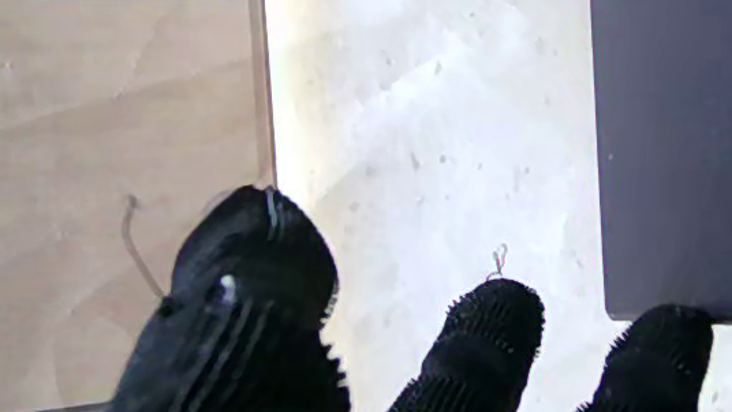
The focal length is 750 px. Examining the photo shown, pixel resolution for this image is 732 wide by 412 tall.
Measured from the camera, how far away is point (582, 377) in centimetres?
44.1

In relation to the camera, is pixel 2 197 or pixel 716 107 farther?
pixel 2 197

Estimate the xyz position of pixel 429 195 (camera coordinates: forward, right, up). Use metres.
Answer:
(0.450, 0.040, 0.006)

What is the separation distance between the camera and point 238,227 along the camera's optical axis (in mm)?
99

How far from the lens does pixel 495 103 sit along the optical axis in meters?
0.472

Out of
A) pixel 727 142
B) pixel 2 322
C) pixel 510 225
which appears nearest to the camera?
pixel 727 142

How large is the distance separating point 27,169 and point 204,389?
0.386m

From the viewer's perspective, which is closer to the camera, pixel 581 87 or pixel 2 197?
pixel 2 197

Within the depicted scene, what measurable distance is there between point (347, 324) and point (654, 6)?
28.6 cm

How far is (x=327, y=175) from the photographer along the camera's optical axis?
44.3cm

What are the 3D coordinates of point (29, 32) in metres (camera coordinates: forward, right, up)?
(0.445, -0.184, 0.097)

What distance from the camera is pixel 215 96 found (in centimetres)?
44.7

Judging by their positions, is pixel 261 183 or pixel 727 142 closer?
pixel 727 142

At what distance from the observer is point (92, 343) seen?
405mm

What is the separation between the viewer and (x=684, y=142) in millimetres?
162

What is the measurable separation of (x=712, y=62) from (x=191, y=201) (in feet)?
1.067

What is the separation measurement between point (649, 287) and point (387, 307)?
259 mm

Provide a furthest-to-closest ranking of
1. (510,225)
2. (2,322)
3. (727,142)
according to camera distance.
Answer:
(510,225) → (2,322) → (727,142)

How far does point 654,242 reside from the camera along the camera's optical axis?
0.584ft

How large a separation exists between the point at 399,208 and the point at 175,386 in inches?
14.70

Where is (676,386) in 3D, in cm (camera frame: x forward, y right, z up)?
(13.6, 5.9, -3.4)

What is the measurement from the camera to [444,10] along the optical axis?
0.483 metres

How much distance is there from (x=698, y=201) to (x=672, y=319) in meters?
0.028
